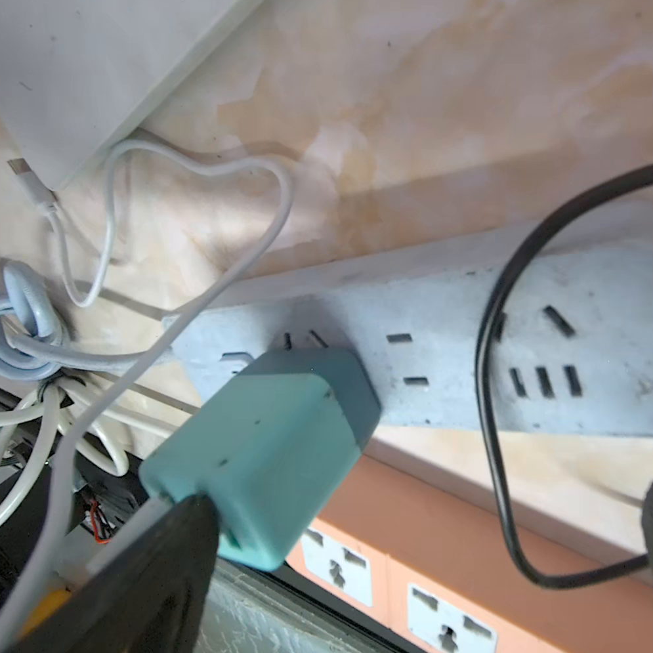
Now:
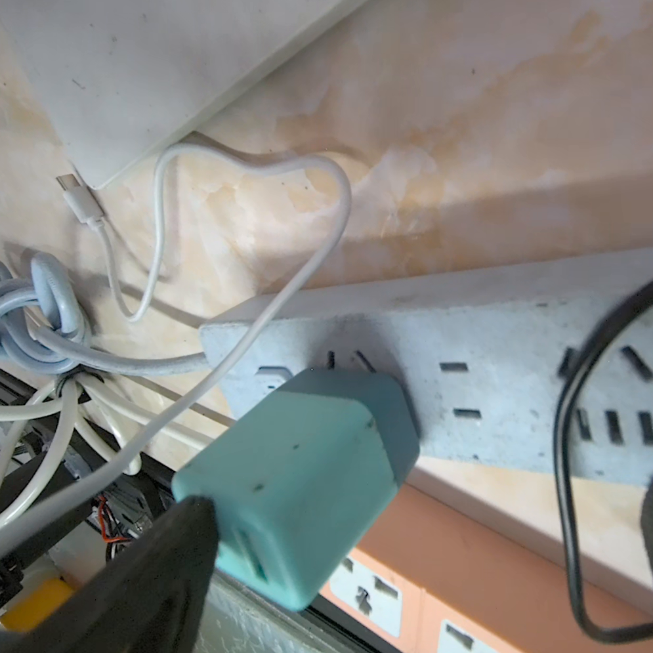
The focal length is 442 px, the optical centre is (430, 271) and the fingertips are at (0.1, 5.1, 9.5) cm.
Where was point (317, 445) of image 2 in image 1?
[278, 418]
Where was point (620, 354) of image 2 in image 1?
[543, 313]
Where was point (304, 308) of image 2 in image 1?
[259, 293]
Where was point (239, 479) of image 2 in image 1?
[205, 457]
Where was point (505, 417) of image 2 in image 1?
[449, 382]
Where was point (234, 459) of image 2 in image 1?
[200, 440]
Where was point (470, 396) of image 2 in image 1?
[417, 364]
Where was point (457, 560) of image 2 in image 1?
[421, 527]
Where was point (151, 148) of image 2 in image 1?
[101, 144]
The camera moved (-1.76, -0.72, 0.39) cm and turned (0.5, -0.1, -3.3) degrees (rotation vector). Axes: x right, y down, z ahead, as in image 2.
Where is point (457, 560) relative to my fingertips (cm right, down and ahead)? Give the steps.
In image 1: (421, 527)
Lens distortion: small
With the camera's turn undone = (421, 527) rotated by (-0.5, 0.1, 3.3) degrees = (407, 531)
Disparity in x = 407 - 457 = -50 px
Pixels from centre = 407 - 430 = -23 px
Depth = (focal length * move right - pixels from centre * move ahead) / disparity = (442 * (-1.76) - (-23) * 0.39) / (-50) = (-777.92 - (-8.97)) / (-50) = -768.95 / (-50) = 15.4 cm
Right of the camera ~ 0.9 cm
Down from the camera ~ 9.4 cm
From the fingertips = (right, down, depth) - fingertips = (0.9, 9.4, 15.4) - (0.1, 5.1, 9.5) = (0.8, 4.3, 5.9) cm
Would the fingertips close on that exact spot? no
